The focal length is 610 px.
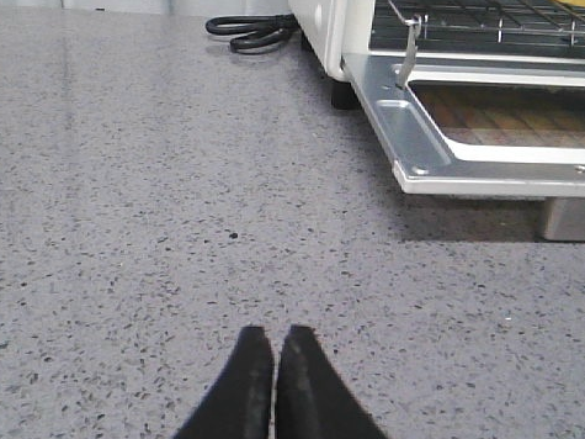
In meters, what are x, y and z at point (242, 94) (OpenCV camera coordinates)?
(-0.036, -0.090, 0.431)

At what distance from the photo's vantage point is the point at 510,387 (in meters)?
0.208

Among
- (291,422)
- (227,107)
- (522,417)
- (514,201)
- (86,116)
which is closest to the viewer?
(291,422)

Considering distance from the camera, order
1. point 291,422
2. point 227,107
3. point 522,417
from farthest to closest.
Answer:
point 227,107, point 522,417, point 291,422

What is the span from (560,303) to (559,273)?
2.3 cm

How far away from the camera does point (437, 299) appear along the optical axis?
0.245m

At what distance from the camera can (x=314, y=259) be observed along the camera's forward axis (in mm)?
261

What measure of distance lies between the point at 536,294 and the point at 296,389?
0.193 m

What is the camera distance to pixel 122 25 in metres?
0.561

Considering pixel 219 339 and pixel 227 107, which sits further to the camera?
pixel 227 107

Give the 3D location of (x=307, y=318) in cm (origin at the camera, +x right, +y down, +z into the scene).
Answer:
(0.5, 3.7, 22.9)

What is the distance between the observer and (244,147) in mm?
355

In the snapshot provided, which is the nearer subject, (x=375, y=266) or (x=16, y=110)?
(x=375, y=266)

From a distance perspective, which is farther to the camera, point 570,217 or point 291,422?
point 570,217

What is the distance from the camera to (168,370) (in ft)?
0.660

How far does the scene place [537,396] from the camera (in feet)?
0.674

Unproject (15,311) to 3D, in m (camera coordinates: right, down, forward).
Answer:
(-0.100, 0.033, 0.219)

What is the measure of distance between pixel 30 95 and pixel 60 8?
0.802ft

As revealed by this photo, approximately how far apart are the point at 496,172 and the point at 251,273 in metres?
0.117

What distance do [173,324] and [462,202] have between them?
169 millimetres

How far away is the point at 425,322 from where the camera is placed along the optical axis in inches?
9.14

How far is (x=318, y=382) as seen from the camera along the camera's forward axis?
0.090 m

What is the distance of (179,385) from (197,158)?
16.7 centimetres
